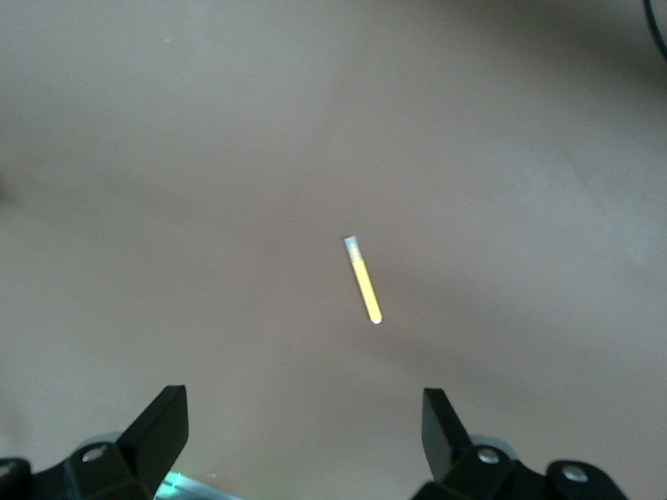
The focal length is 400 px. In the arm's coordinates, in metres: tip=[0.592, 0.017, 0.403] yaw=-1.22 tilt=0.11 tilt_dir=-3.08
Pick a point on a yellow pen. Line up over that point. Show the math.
Yellow pen: pixel (350, 242)
Where the gripper would land: (334, 229)
Error right in the image ≈ 0.022 m
Error up in the image ≈ -0.018 m
Image right, in the arm's axes = (cos(yaw), sin(yaw)) = (cos(-1.22), sin(-1.22)) = (0.344, -0.939)
Image up, in the arm's axes = (-sin(yaw), cos(yaw)) = (0.939, 0.344)
Move = error right × image right + error up × image up = 0.022 × (0.344, -0.939) + (-0.018) × (0.939, 0.344) = (-0.009, -0.027) m
New position = tip + move = (0.592, 0.017) + (-0.009, -0.027) = (0.583, -0.010) m
Distance to move = √((-0.009)² + (-0.027)²) = 0.028 m
Lined up before moving (within 0.02 m)? 0.028 ≥ 0.02, so no
